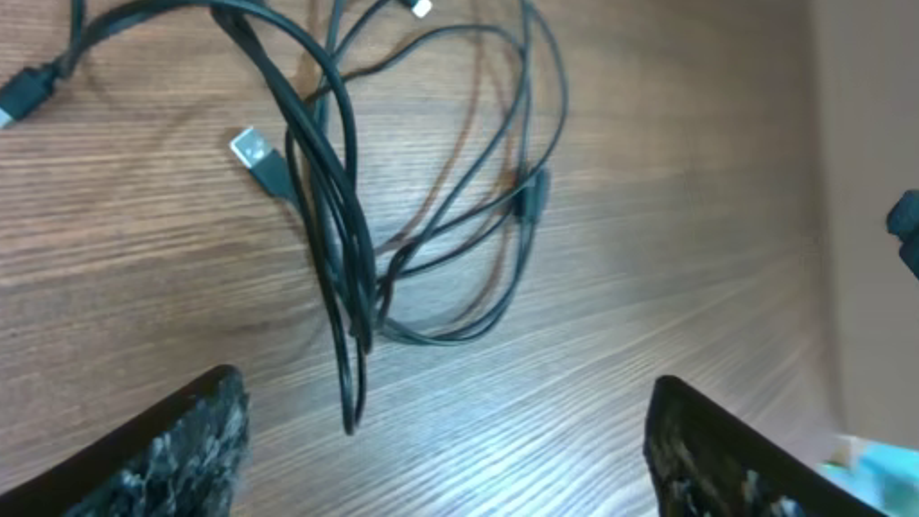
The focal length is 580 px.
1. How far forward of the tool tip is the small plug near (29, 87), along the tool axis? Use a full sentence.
Along the gripper's pointing direction, the small plug near (29, 87) lies ahead of the fingertips by 0.110 m.
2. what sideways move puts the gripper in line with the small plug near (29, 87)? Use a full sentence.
The side offset from the fingertips to the small plug near (29, 87) works out to 0.136 m left.
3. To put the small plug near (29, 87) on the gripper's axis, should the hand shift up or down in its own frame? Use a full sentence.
In the gripper's own frame, pointing straight at the small plug near (29, 87) requires the gripper to move up.
